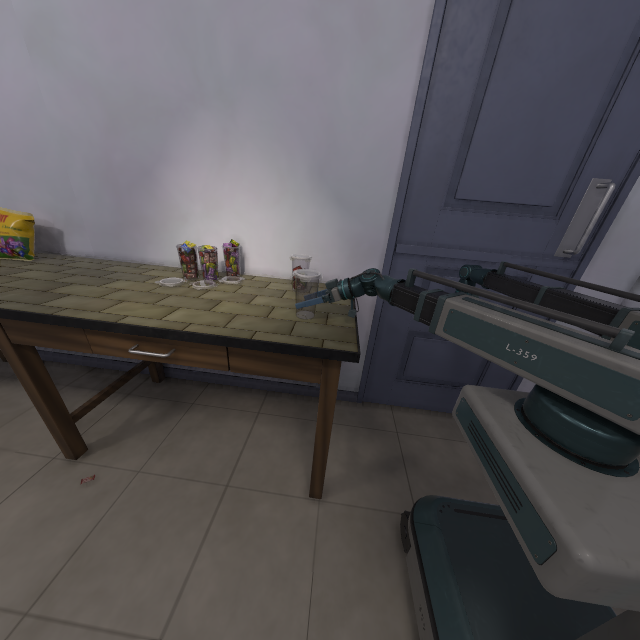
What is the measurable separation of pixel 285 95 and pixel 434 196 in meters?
0.713

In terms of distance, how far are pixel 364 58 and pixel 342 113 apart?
6.61 inches

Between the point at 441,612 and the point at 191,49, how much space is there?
6.348 feet

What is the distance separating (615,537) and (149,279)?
4.562ft

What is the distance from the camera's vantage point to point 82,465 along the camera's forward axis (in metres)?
1.028

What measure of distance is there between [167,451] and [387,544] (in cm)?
103.0

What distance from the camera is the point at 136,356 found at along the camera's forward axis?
75.3cm

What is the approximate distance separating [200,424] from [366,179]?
146.0 centimetres

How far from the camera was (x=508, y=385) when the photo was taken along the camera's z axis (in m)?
1.344

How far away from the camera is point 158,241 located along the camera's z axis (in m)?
1.194

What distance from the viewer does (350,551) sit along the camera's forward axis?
2.758 ft

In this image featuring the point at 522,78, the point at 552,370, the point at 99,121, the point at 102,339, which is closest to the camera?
the point at 552,370

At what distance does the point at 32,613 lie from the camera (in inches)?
26.14

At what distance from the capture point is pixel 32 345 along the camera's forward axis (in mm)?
781

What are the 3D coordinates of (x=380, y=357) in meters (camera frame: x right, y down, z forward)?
(0.350, 0.217, 1.351)

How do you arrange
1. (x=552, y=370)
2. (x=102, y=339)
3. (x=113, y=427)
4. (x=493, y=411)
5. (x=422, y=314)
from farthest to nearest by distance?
(x=113, y=427) > (x=102, y=339) > (x=422, y=314) > (x=493, y=411) > (x=552, y=370)

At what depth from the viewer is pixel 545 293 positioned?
679 mm

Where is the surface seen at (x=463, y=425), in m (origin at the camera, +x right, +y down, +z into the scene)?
(0.283, 0.208, 0.461)

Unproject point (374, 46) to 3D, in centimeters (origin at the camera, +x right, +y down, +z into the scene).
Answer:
(19.1, -96.1, 82.0)

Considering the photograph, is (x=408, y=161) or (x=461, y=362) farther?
(x=461, y=362)

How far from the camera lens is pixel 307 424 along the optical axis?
4.325ft

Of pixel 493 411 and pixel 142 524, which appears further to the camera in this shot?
pixel 142 524
